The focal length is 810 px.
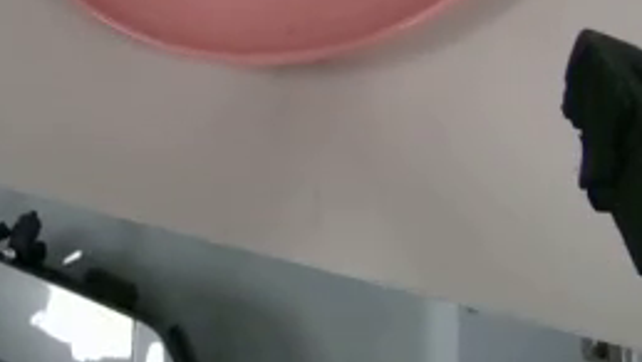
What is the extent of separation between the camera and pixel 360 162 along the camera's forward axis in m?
0.22

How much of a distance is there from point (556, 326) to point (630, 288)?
20 mm

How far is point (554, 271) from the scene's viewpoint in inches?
8.43

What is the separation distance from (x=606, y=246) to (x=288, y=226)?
0.08 meters

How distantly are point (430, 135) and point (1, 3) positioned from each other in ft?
0.43

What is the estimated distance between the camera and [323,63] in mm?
223

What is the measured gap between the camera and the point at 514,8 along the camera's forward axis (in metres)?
0.22

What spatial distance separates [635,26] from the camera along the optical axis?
220 mm

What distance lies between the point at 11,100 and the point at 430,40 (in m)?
0.12

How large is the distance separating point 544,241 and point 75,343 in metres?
0.67

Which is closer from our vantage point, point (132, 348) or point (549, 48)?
point (549, 48)

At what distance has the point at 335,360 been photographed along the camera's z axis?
3.187 feet

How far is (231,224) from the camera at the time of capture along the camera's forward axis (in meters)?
0.22

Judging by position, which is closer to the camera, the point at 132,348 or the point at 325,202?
the point at 325,202

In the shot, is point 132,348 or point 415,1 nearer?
point 415,1

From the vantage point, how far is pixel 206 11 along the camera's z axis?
0.740 feet

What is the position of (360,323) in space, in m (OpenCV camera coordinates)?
(0.040, 0.161, 0.973)

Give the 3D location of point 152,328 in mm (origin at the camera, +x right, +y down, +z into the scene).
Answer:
(-168, 145, 805)

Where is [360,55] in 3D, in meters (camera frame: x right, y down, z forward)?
(0.010, -0.034, 0.223)

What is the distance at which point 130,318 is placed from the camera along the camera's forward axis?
80.1 centimetres

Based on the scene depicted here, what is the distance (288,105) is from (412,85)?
0.03 meters
